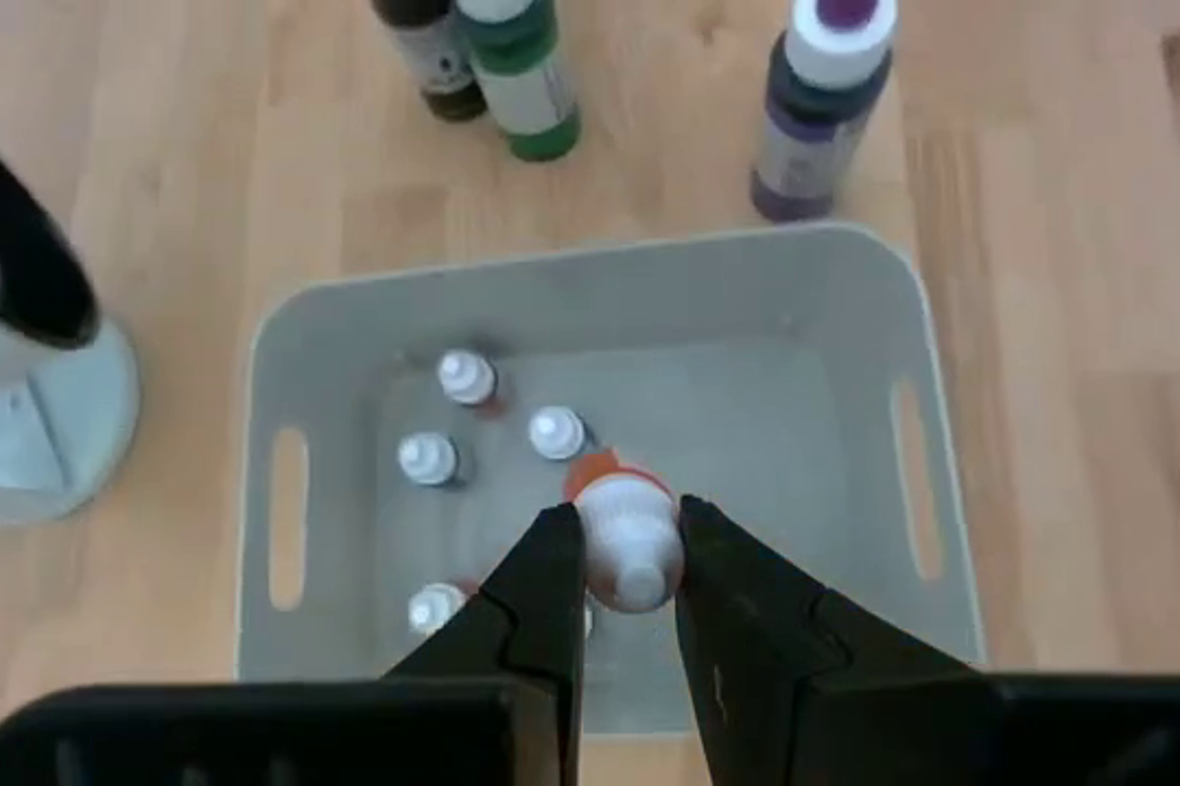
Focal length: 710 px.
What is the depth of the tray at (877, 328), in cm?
19.6
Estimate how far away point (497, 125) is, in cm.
29.9
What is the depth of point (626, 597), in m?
0.090
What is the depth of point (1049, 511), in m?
0.238
